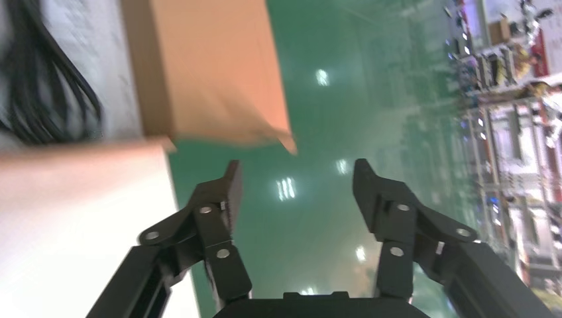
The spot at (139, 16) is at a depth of twenty-one centimetres.
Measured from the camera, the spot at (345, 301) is seven centimetres away.
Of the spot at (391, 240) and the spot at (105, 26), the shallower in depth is the spot at (391, 240).
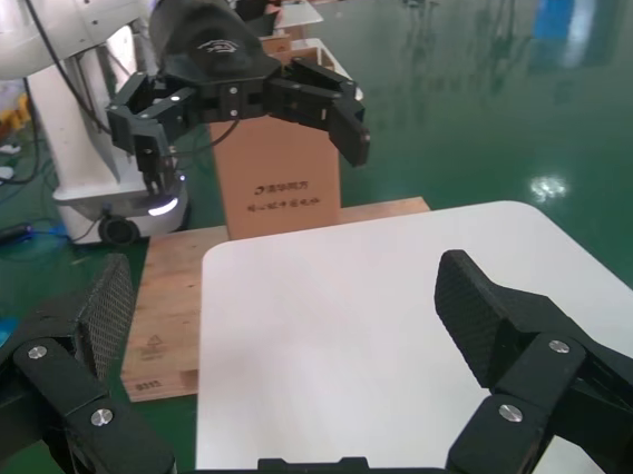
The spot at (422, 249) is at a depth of sixty-seven centimetres.
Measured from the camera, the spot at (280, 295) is fifty-eight centimetres away.
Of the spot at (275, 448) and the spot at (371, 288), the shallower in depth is the spot at (275, 448).
